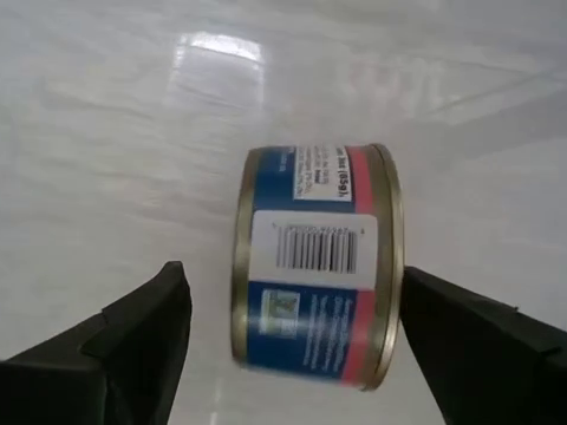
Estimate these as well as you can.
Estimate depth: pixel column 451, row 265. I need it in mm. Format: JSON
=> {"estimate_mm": 195}
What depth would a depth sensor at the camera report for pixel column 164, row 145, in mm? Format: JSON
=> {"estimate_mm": 177}
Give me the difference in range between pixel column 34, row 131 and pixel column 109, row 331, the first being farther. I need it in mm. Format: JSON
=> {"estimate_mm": 108}
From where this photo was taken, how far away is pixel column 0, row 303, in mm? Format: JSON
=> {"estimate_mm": 179}
